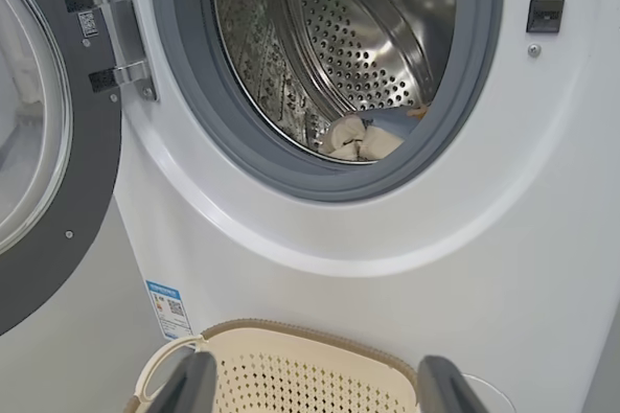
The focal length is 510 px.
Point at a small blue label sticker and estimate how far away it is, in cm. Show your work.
Location: (167, 308)
Edges: (158, 283), (181, 337)
Size in the image = √((181 − 158)² + (337 − 283)²) = 59 px
True size ≈ 8.7 cm
Depth = focal length × true size ÷ size in the image = 510 × 8.7 ÷ 59 = 75.2 cm
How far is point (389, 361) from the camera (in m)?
0.524
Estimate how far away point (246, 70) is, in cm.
56.2
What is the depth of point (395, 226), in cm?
47.2
